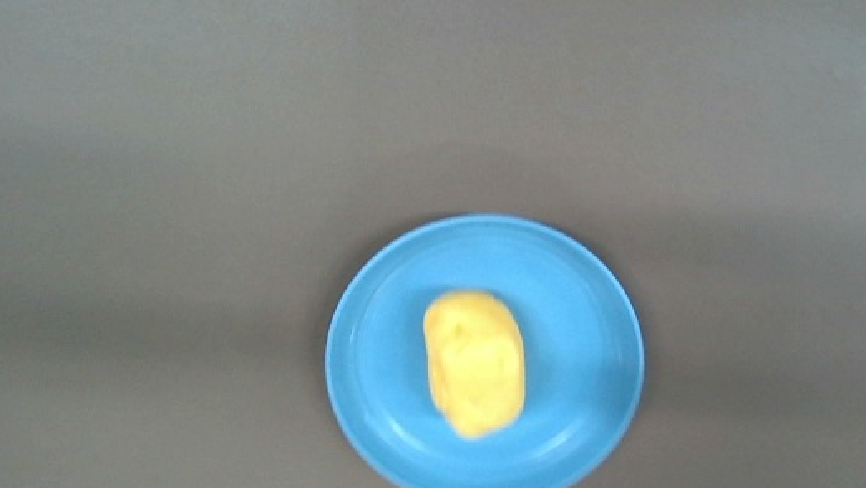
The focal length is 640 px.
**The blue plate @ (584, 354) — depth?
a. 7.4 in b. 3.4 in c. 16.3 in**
c

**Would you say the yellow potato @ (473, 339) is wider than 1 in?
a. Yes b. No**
a

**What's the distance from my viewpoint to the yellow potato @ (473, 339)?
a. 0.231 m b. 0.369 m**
b

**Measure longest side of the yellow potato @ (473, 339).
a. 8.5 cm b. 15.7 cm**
a

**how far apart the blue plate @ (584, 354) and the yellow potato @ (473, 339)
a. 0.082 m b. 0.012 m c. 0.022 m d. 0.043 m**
a

